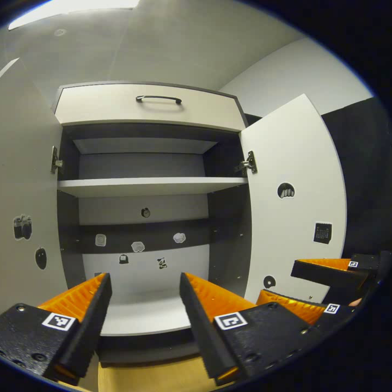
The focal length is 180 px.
- Is the separation between point (121, 234) and the camera under 20 cm?
- no
- Please determine how far apart point (130, 324) and point (251, 266) are.
- 36.5 cm
- What depth would a depth sensor at the camera report for point (198, 244)?
- 54.4 cm
- Please determine how far apart point (119, 214) and point (201, 325) are.
- 45.6 cm
